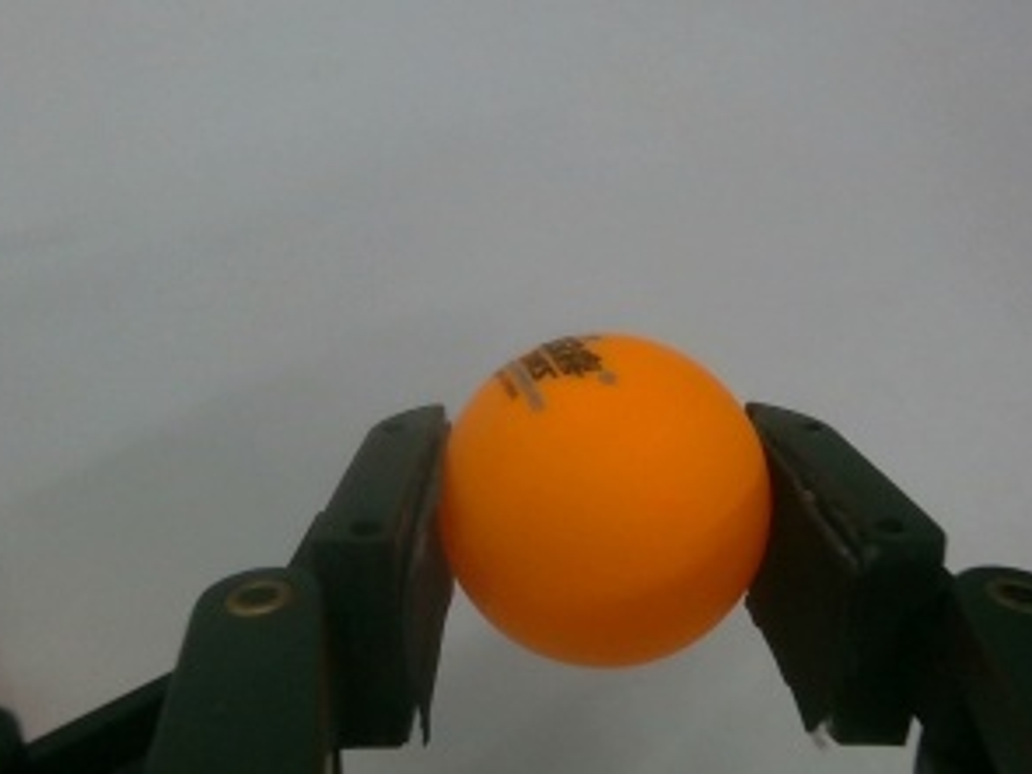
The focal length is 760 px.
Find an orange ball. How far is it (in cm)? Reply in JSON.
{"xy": [606, 467], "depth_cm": 6.7}
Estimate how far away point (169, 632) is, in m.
0.149
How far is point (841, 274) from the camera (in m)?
0.232
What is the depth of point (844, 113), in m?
0.270
